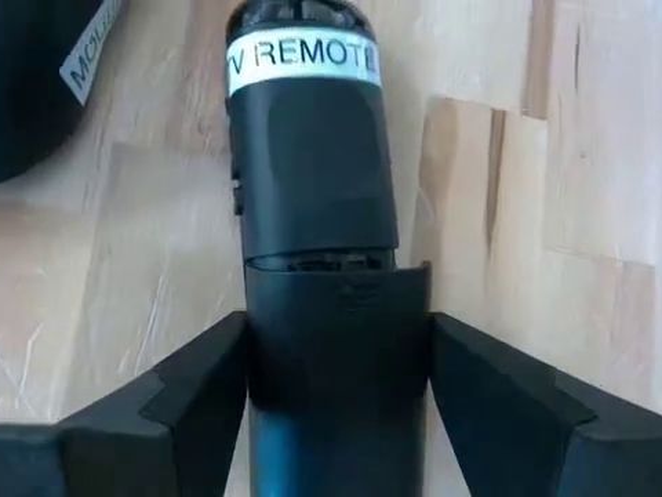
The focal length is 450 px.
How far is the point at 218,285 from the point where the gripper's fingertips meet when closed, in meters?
0.035

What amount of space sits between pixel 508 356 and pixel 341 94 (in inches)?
2.53

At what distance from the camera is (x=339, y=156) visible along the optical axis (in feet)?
0.327

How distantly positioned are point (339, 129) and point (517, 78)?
8.5cm

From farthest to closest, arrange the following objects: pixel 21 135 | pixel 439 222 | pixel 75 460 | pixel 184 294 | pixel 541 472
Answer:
pixel 439 222 → pixel 184 294 → pixel 21 135 → pixel 541 472 → pixel 75 460

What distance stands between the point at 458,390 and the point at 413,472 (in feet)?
0.082

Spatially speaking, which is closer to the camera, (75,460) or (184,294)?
(75,460)

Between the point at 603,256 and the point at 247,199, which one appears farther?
the point at 603,256

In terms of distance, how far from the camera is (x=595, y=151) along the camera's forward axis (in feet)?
0.520

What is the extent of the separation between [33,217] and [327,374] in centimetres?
8.5

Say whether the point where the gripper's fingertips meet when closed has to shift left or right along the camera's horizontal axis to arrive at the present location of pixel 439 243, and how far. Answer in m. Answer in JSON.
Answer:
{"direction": "right", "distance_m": 0.032}

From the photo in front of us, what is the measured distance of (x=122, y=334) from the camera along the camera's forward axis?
0.368 feet

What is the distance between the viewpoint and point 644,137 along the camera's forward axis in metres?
0.165

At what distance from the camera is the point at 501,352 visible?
0.275 feet

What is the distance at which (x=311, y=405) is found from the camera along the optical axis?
9.0cm

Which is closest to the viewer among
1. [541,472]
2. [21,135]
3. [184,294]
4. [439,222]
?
[541,472]

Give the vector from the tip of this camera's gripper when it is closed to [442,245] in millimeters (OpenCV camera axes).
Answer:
(33, -21, 30)

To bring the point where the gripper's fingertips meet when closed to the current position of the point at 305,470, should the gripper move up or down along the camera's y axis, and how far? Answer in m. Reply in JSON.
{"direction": "down", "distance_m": 0.026}

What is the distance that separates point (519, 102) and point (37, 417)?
0.169 m

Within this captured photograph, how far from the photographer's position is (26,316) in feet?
0.348

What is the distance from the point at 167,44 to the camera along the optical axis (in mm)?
122

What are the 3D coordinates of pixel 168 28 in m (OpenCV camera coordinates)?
(-0.046, -0.062, 0.123)

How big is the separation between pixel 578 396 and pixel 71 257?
4.47 inches

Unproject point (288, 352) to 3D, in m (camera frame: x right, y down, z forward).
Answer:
(-0.009, 0.021, 0.091)

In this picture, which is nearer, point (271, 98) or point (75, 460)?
point (75, 460)

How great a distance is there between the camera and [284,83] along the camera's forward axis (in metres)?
0.099

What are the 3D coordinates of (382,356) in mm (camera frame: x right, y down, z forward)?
(10, 22, 92)
